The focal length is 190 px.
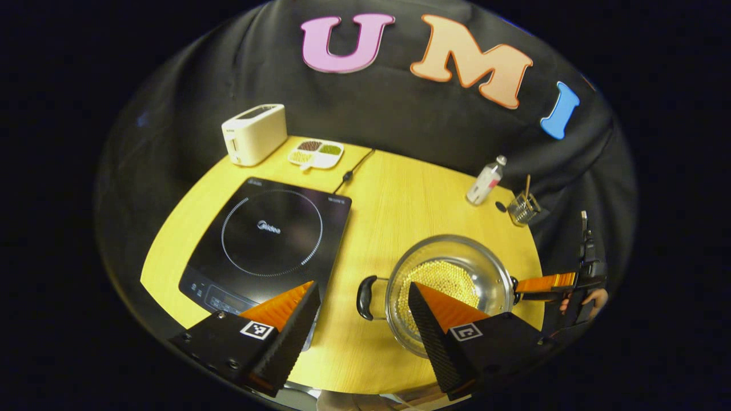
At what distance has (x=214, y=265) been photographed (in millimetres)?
194

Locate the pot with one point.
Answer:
(448, 288)

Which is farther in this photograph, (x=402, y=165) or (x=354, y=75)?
(x=402, y=165)

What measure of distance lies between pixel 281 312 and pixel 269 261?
0.170 metres

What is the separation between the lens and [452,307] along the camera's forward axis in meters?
0.092

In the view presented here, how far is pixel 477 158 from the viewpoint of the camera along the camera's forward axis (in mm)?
498

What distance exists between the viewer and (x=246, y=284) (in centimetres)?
19.3

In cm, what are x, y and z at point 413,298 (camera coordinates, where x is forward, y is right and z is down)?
(12.7, 3.9, 8.2)

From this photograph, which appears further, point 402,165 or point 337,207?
point 402,165

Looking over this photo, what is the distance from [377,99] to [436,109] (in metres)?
0.172

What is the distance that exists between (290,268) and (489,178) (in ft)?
1.553

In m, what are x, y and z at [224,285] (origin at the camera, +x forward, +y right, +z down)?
(0.180, -0.200, 0.124)

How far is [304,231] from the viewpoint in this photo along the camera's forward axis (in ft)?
0.925

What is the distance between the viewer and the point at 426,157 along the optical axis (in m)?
0.566

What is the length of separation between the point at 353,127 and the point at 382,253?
442 mm

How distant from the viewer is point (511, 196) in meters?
0.548

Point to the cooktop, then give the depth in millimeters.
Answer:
(268,242), 250 millimeters

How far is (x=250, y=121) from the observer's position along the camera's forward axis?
1.151ft

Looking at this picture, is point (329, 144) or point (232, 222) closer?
point (232, 222)
